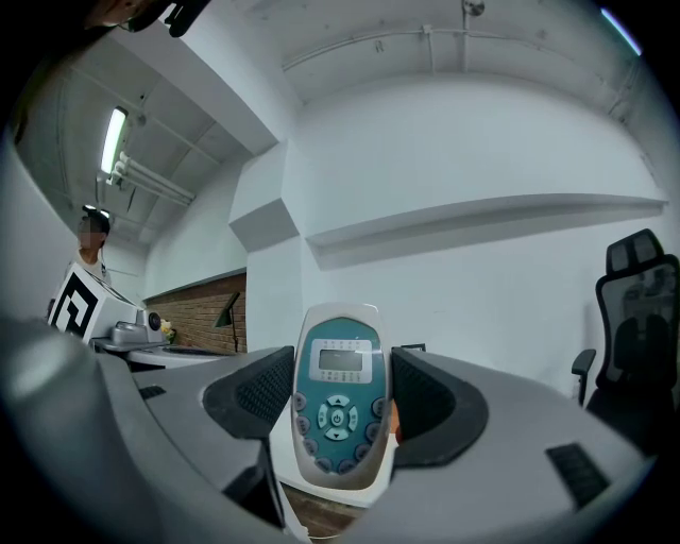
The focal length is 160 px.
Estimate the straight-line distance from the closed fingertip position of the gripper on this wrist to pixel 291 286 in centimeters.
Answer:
68.0

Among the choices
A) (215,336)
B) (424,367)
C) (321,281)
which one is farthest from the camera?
(215,336)

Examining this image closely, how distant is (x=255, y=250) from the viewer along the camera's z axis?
90.2cm

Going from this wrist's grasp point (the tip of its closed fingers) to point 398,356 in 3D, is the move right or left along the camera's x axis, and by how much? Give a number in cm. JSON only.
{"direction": "right", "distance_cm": 3.8}

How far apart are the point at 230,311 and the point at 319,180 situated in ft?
3.442

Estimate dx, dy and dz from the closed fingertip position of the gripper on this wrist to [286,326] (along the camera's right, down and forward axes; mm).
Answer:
(-259, 209, 605)

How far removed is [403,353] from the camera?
8.1 centimetres

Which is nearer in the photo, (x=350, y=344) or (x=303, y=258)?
(x=350, y=344)

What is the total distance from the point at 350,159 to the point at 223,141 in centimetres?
183.8

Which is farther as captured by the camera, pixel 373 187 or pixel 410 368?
pixel 373 187

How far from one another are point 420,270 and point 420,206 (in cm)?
30.0

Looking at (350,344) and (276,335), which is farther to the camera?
(276,335)

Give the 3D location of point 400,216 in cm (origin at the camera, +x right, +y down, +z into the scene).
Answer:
(26.1, -25.1, 68.7)

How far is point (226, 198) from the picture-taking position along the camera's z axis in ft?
4.310

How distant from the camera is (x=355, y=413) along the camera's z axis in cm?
6.6

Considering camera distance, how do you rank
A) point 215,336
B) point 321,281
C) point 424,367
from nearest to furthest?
point 424,367, point 321,281, point 215,336

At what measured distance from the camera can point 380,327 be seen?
9.3 cm

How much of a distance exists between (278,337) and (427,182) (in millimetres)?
1024

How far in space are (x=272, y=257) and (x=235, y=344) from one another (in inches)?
28.06

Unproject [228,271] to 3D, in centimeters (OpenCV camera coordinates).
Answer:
(-85.3, 0.2, 105.8)

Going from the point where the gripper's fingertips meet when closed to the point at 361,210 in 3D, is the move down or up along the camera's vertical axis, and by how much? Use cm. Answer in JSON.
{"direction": "up", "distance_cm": 33.8}

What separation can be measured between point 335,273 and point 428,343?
0.594m

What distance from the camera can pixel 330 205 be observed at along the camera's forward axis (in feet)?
2.599

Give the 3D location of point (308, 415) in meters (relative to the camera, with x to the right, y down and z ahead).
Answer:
(-0.018, 0.076, 0.066)

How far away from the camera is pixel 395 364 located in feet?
0.268

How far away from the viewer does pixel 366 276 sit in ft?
2.712

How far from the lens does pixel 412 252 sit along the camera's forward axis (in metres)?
0.765
